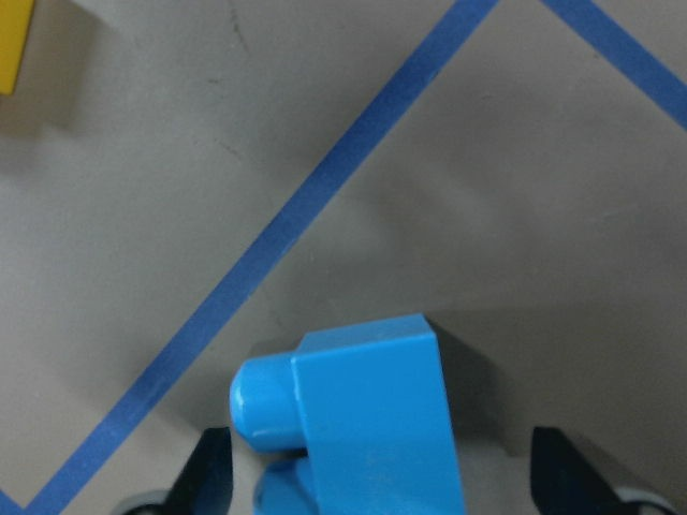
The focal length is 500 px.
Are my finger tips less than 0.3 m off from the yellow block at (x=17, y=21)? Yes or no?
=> Yes
